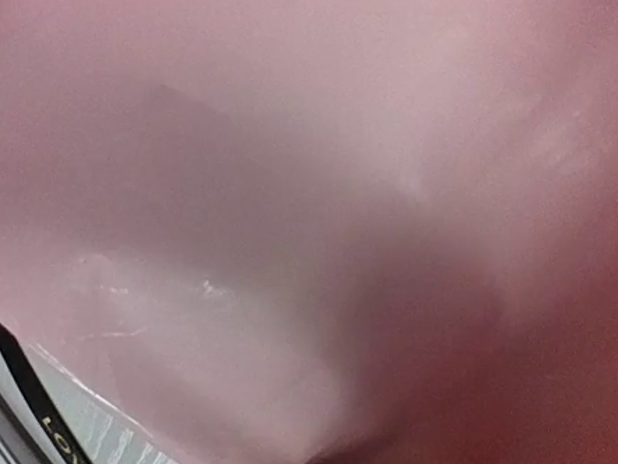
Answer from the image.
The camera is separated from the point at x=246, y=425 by 9.6 cm.
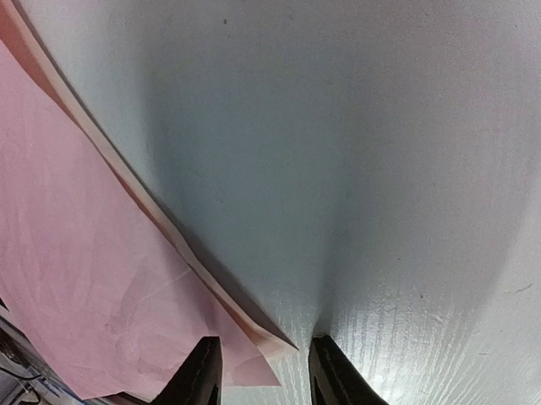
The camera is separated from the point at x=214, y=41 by 6.1 cm.
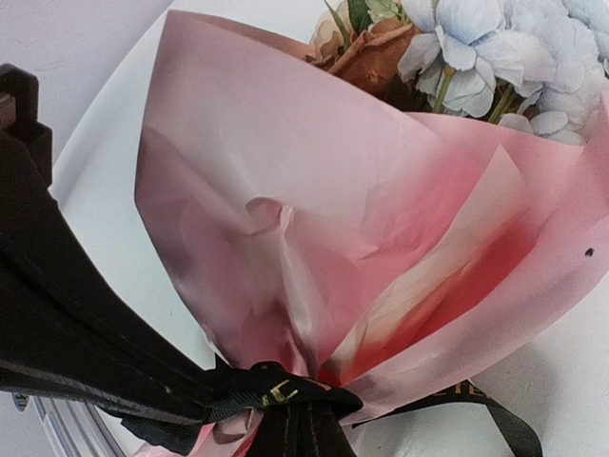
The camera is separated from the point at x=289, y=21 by 29.3 cm.
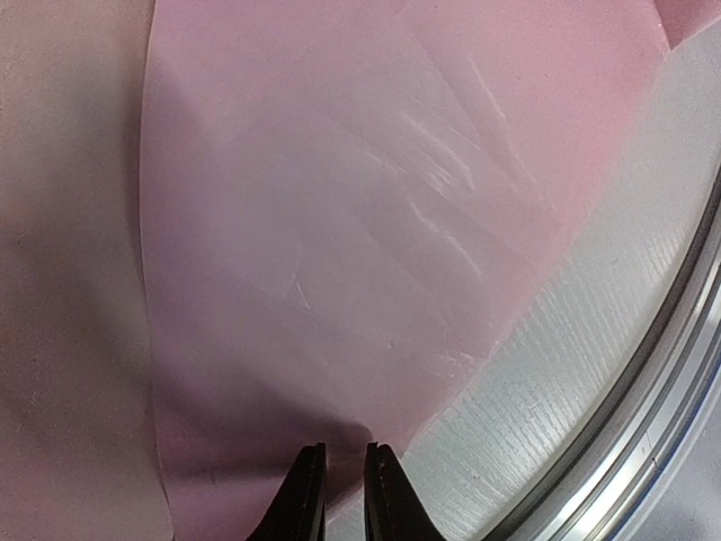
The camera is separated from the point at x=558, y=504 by 12.0 cm.
